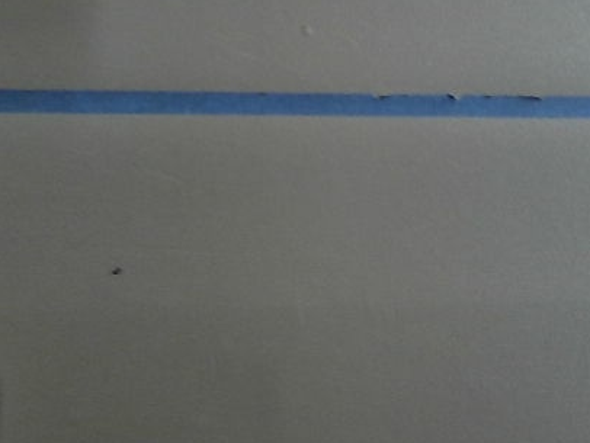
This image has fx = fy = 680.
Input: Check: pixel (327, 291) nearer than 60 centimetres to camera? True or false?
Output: true
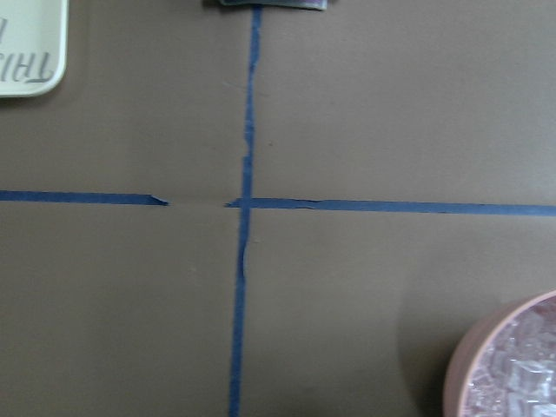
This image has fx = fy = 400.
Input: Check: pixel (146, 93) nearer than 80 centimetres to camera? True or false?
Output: true
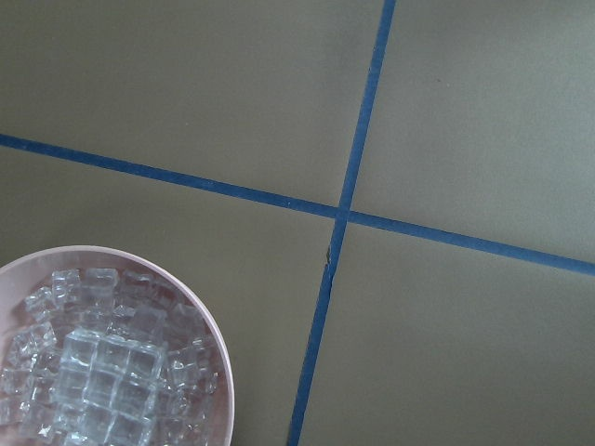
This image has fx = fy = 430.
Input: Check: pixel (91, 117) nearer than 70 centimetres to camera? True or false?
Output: true
